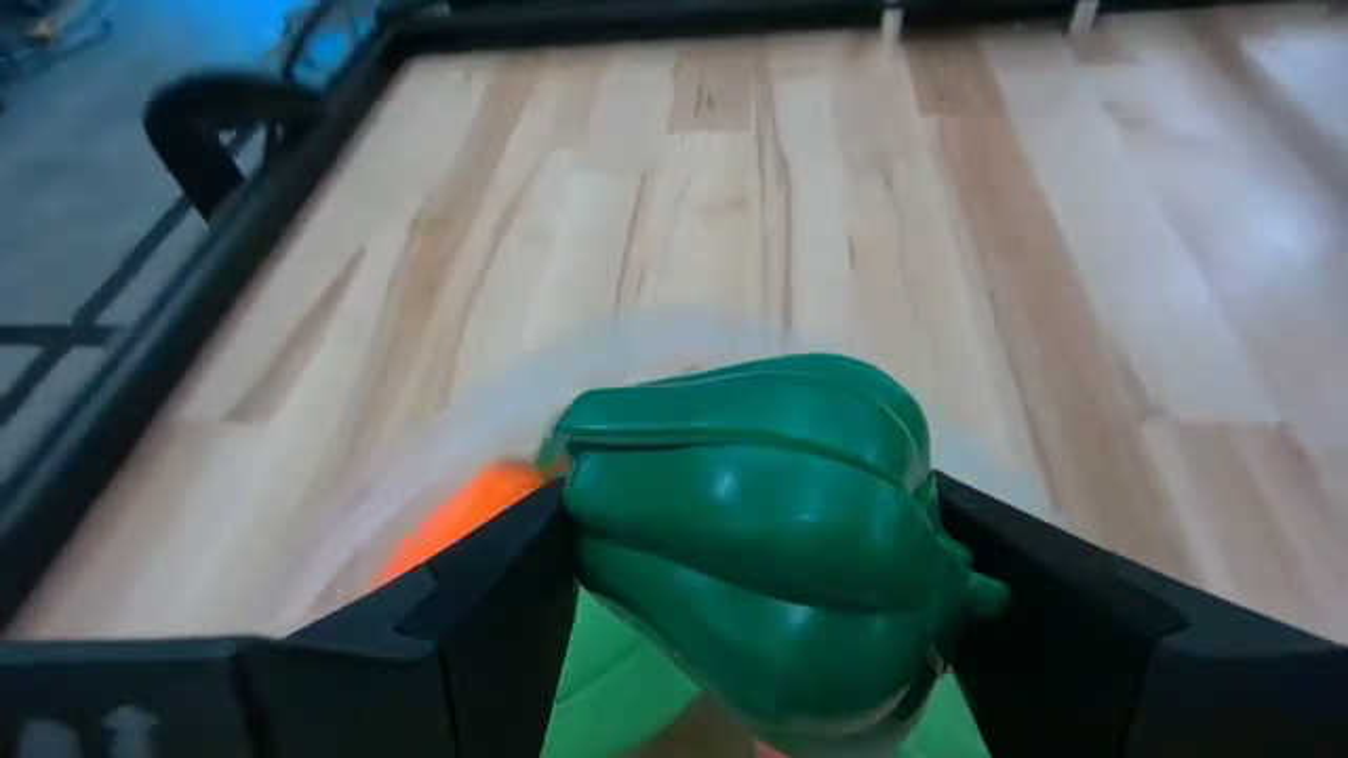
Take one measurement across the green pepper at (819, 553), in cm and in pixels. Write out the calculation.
True size ≈ 5.4 cm
Edge pixels: (629, 388), (946, 662)
Apparent size = √((946 - 629)² + (662 - 388)²) = 419 px
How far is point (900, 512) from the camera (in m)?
0.076
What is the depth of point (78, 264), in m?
1.779
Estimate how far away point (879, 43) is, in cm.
40.2
